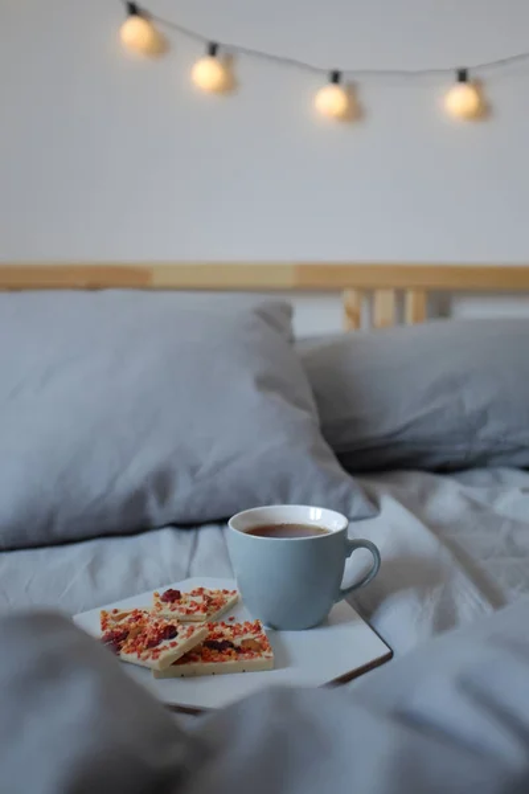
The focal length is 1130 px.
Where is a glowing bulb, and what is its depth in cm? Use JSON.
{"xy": [463, 98], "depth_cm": 167.6}
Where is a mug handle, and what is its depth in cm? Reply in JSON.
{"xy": [369, 573], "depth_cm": 80.0}
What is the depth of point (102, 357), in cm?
109.3
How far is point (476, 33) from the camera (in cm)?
170.0
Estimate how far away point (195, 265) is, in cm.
163.4
